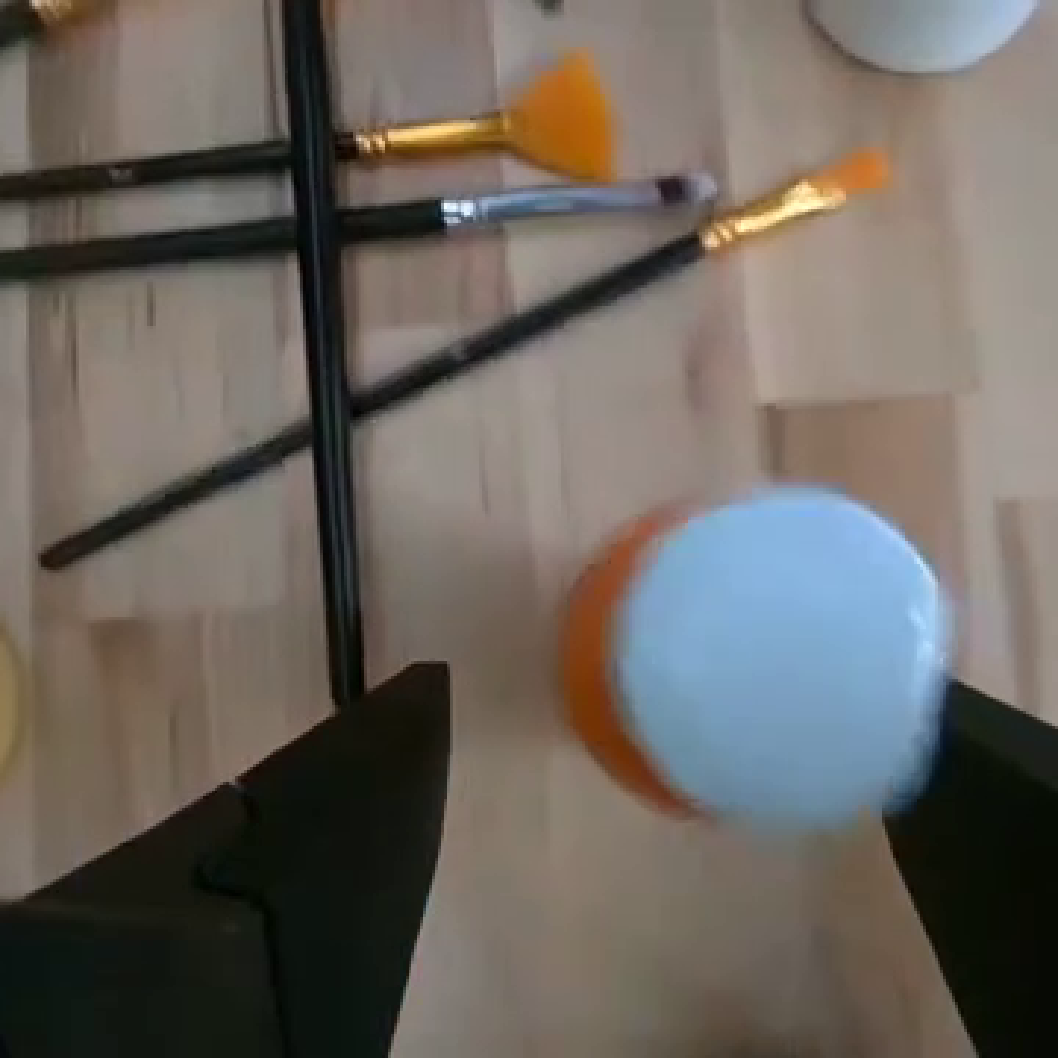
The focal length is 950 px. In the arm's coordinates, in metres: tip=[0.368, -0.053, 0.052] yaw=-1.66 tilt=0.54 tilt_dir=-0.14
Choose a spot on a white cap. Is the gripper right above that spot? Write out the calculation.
White cap: pixel (783, 621)
Spot straight below the gripper: (678, 692)
Error right in the image ≈ 0.004 m
Error up in the image ≈ 0.005 m
Image right, in the arm's axes = (cos(yaw), sin(yaw)) = (cos(-1.66), sin(-1.66)) = (-0.089, -0.996)
Image up, in the arm's axes = (-sin(yaw), cos(yaw)) = (0.996, -0.089)
Move = error right × image right + error up × image up = 0.004 × (-0.089, -0.996) + 0.005 × (0.996, -0.089) = (0.005, -0.004) m
Goal = tip + move = (0.368, -0.053) + (0.005, -0.004) = (0.373, -0.057) m
Distance to move = √(0.005² + (-0.004)²) = 0.006 m
Lined up (within 0.02 m)? 0.006 < 0.02, so yes
